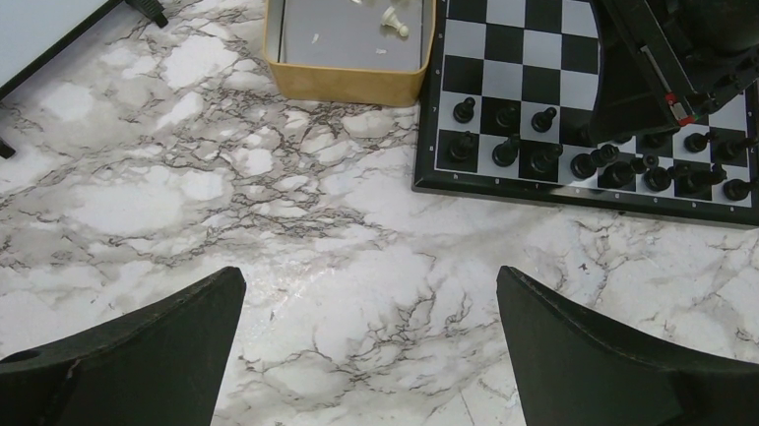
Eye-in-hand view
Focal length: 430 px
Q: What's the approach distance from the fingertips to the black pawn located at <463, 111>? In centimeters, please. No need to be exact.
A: Roughly 19cm.
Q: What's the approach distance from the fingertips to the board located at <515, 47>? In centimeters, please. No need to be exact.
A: Roughly 25cm.
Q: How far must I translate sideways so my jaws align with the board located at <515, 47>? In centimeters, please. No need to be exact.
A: 11cm to the right.
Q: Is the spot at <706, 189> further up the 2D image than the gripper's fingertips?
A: Yes.
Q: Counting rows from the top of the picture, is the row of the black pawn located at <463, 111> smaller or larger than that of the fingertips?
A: Smaller.
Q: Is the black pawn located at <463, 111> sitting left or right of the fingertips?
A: Right.
